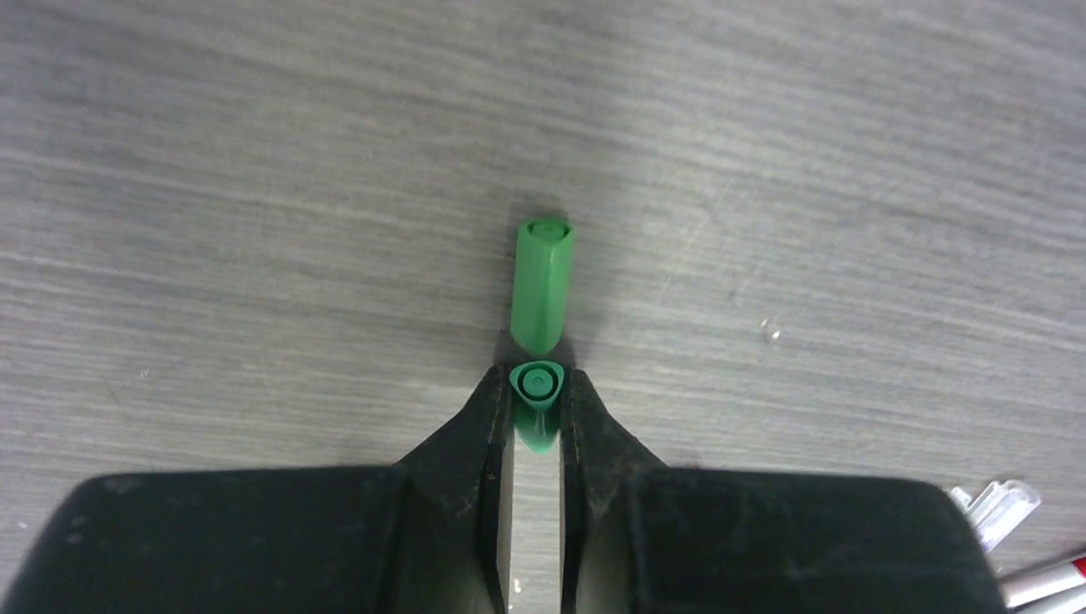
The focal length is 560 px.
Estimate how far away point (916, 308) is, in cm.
15.0
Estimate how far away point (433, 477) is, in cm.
7.4
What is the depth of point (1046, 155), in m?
0.125
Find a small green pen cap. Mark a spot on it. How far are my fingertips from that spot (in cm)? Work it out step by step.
Where the fingertips would meet: pixel (533, 376), depth ≈ 14.9 cm
Small green pen cap: pixel (544, 236), depth ≈ 11.8 cm
Forward = object depth - fingertip depth = 11.8 - 14.9 = -3.1 cm
Right of the fingertips ≈ 0.3 cm
Down from the fingertips ≈ -3.4 cm
Distance = sqrt(forward^2 + right^2 + down^2) = sqrt((-3.1)^2 + 0.3^2 + (-3.4)^2) = 4.6 cm
